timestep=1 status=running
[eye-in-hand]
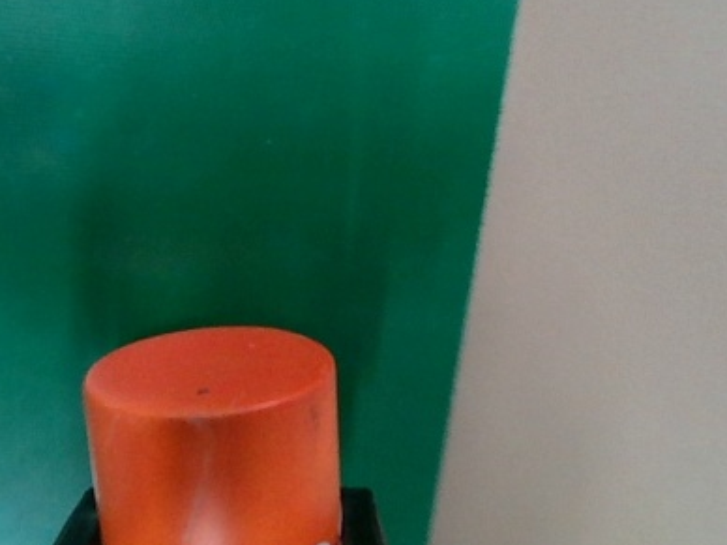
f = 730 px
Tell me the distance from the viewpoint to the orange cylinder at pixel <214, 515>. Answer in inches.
around 4.7 inches
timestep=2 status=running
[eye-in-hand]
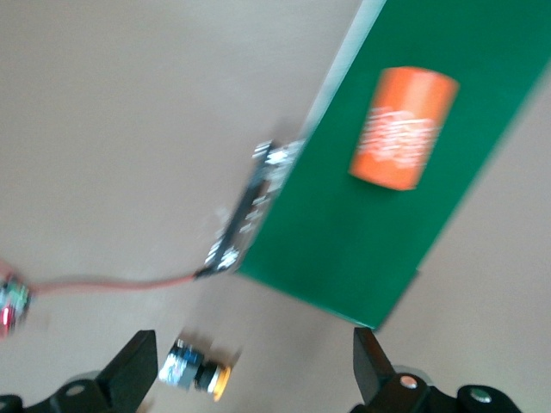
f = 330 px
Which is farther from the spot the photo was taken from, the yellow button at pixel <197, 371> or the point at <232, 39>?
the yellow button at pixel <197, 371>
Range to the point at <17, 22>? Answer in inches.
around 12.1 inches
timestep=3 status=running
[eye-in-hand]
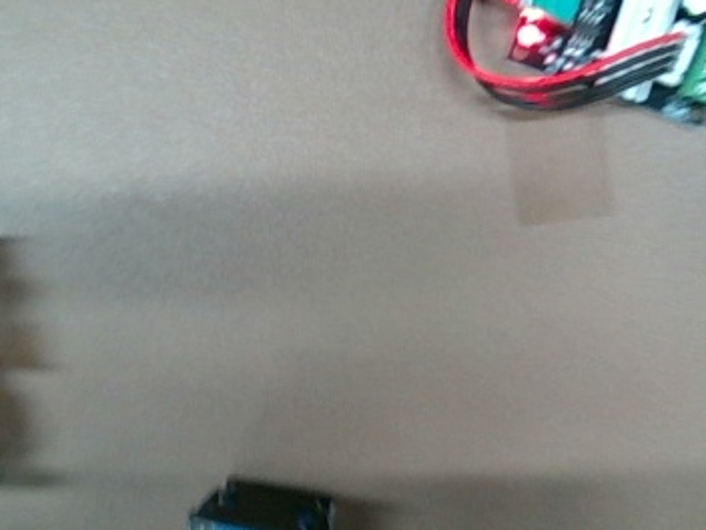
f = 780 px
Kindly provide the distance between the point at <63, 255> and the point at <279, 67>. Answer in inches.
around 3.3 inches
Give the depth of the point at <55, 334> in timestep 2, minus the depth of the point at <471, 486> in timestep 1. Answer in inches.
4.2 inches
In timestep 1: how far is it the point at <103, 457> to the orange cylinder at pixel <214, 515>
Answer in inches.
around 0.9 inches
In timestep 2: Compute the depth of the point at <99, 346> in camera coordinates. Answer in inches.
around 16.0 inches
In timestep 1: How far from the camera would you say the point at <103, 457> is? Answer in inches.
around 4.9 inches
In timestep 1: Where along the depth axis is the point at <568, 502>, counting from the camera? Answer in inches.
around 12.3 inches
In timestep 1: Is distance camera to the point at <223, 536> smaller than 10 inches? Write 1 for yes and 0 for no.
1
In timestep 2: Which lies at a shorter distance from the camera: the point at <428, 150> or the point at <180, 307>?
the point at <428, 150>
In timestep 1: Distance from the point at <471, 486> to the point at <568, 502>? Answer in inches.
around 1.8 inches
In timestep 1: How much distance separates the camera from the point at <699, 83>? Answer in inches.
around 10.8 inches
